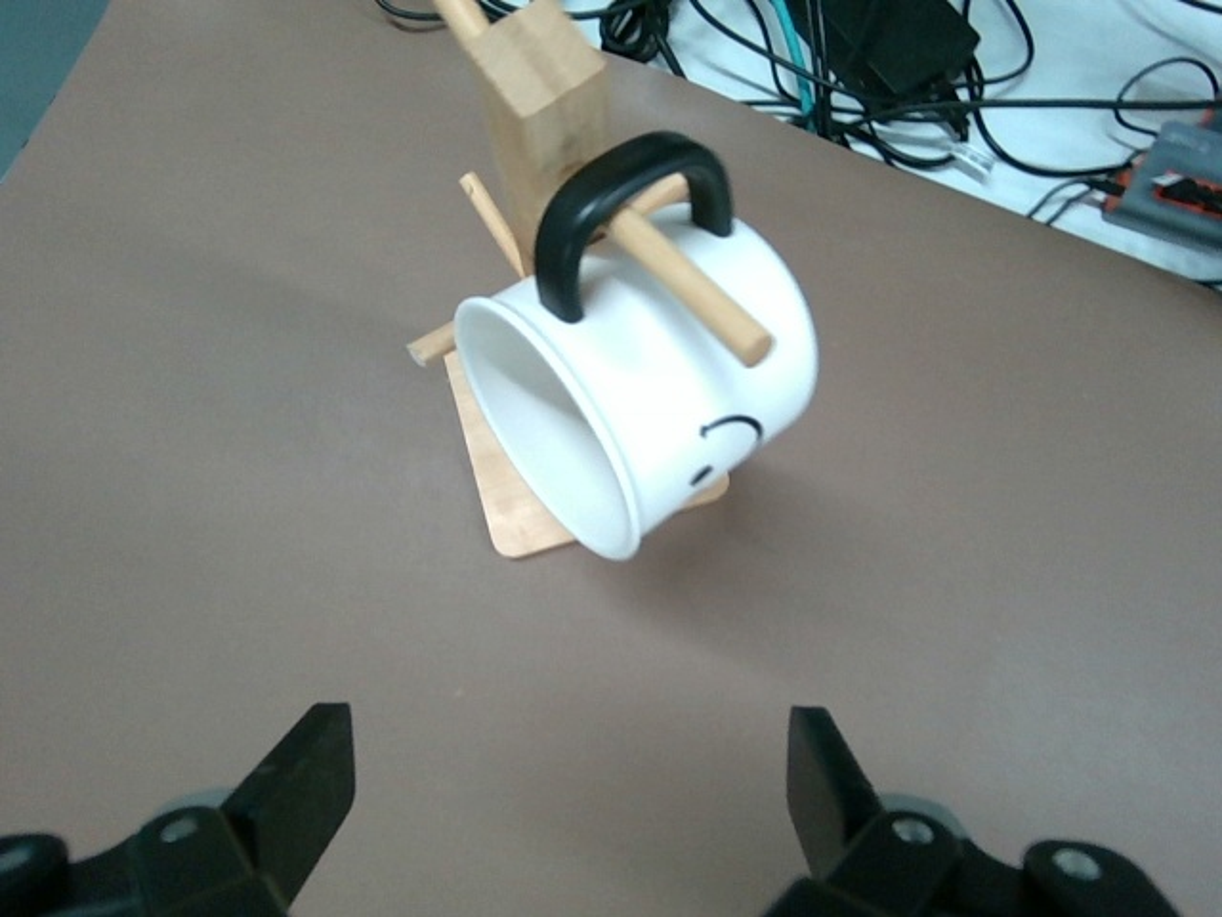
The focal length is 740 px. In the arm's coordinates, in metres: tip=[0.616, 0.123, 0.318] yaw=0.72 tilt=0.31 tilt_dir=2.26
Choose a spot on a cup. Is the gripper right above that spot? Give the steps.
Cup: at (617, 405)
Where the gripper would land: (599, 671)
Offset right in the image: about 0.011 m
Offset up in the image: about 0.084 m
Image right, in the arm's axes = (cos(yaw), sin(yaw)) = (cos(0.72), sin(0.72)) = (0.752, 0.659)
Image up, in the arm's axes = (-sin(yaw), cos(yaw)) = (-0.659, 0.752)
Move = offset right * image right + offset up * image up = 0.011 * (0.752, 0.659) + 0.084 * (-0.659, 0.752) = (-0.047, 0.070) m
Goal = tip + move = (0.616, 0.123) + (-0.047, 0.070) = (0.569, 0.193) m
Length of the move = sqrt((-0.047)^2 + 0.070^2) = 0.084 m
Lined up (within 0.02 m)? 0.084 >= 0.02, so no
